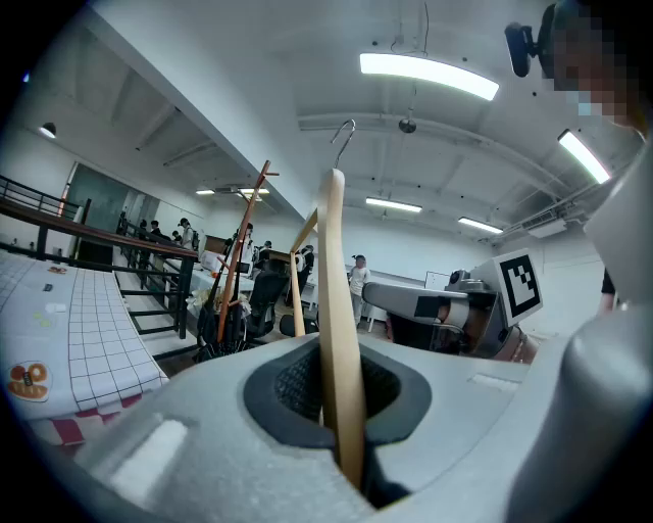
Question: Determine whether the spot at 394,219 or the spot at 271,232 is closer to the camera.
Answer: the spot at 394,219

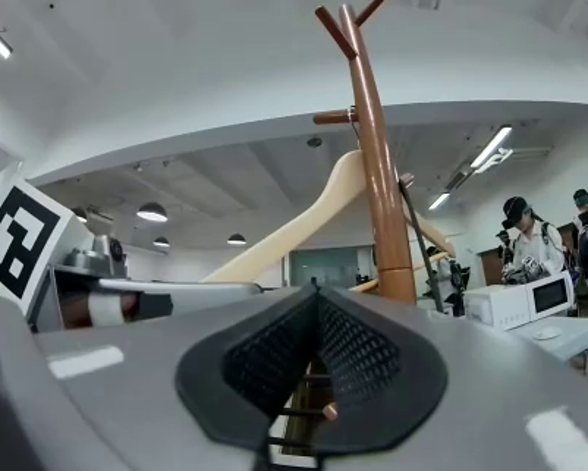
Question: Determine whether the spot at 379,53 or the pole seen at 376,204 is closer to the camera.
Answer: the pole seen at 376,204

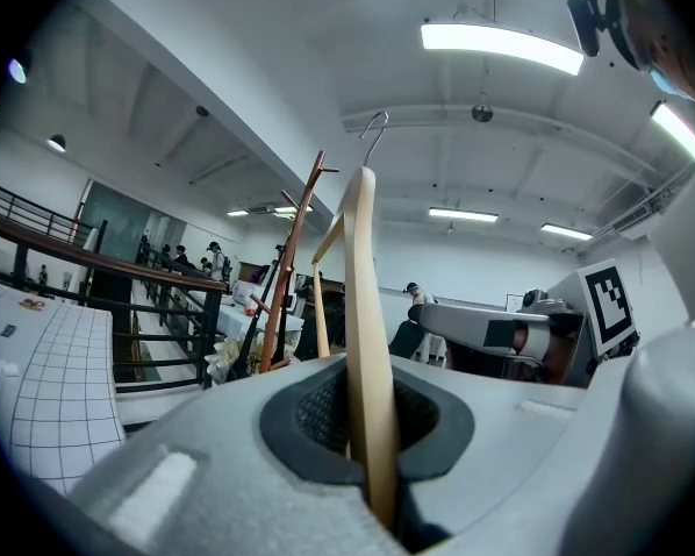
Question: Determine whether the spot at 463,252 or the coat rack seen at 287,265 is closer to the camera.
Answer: the coat rack seen at 287,265

